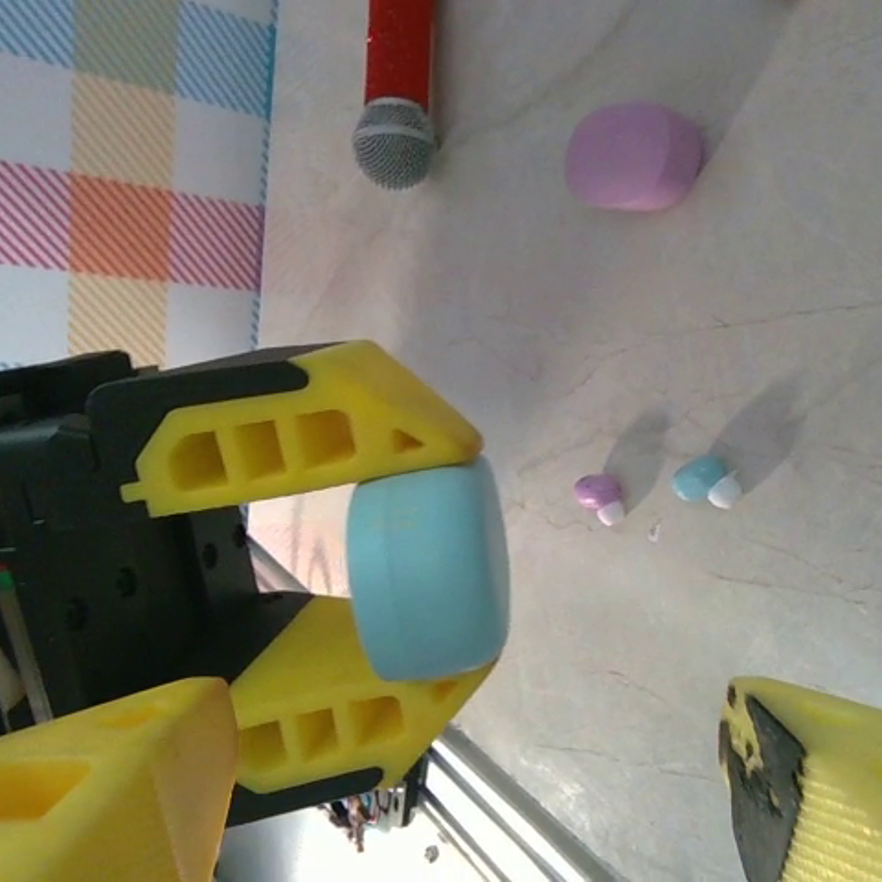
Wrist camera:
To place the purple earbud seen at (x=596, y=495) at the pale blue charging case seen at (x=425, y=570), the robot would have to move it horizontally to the left in the image.
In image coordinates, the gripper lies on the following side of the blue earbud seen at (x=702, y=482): left.
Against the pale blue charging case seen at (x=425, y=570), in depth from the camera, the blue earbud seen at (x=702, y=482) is farther.
